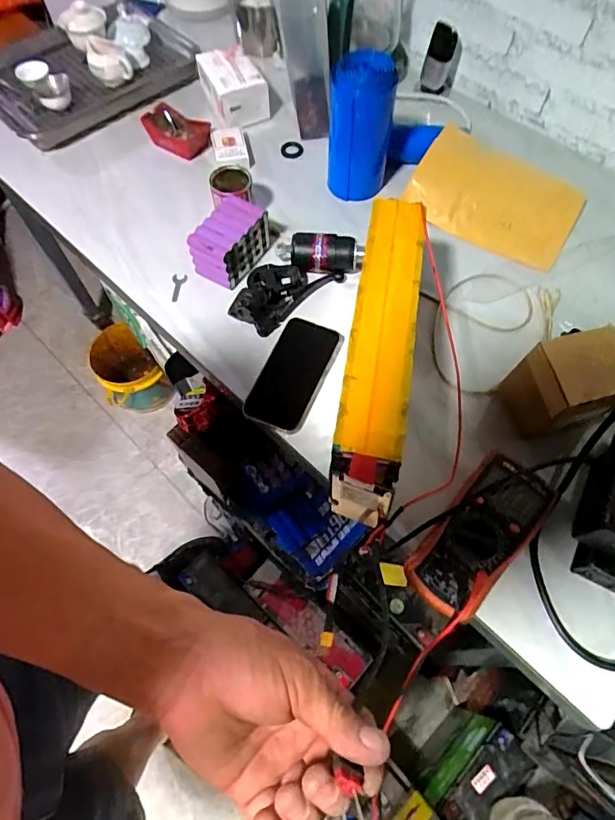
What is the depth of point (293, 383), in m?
0.64
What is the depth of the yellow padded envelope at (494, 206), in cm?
76.8
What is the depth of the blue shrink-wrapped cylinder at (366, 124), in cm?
74.7
